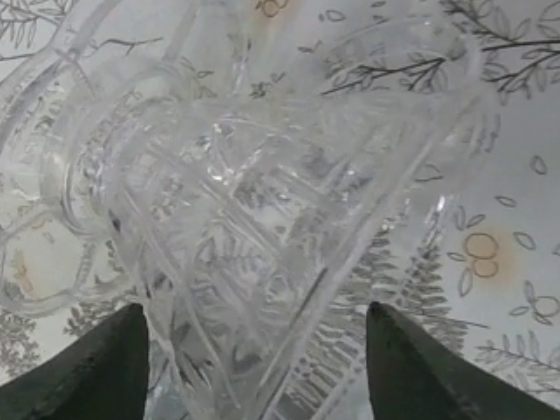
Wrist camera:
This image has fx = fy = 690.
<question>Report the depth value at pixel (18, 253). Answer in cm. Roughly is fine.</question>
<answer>27 cm</answer>
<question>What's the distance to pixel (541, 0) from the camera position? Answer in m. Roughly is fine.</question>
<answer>0.17 m</answer>
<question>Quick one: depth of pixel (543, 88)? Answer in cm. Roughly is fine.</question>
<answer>18 cm</answer>
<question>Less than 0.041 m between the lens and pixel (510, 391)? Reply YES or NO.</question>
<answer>NO</answer>
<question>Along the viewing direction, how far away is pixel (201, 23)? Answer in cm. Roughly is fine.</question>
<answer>21 cm</answer>
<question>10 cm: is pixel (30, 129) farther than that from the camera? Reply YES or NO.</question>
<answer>YES</answer>
